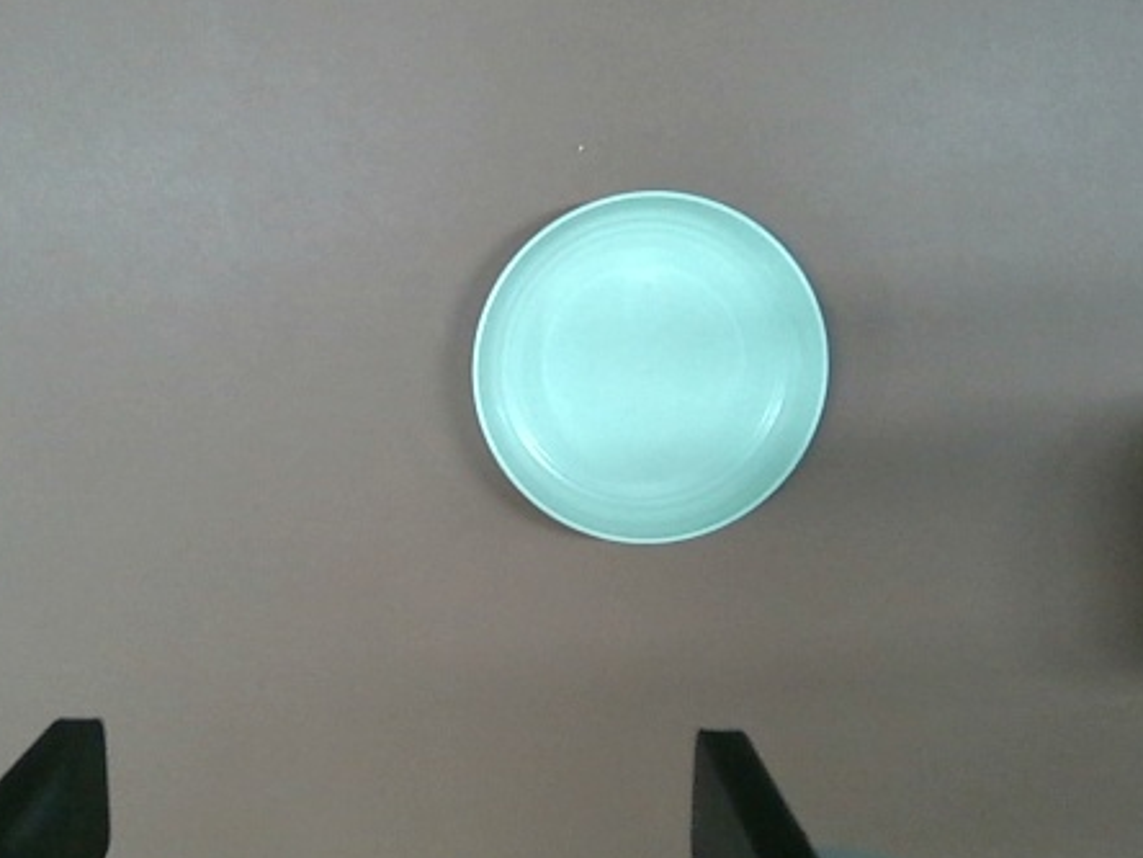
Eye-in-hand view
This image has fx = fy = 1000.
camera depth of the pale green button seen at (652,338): 54 cm
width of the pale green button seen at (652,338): 18 cm
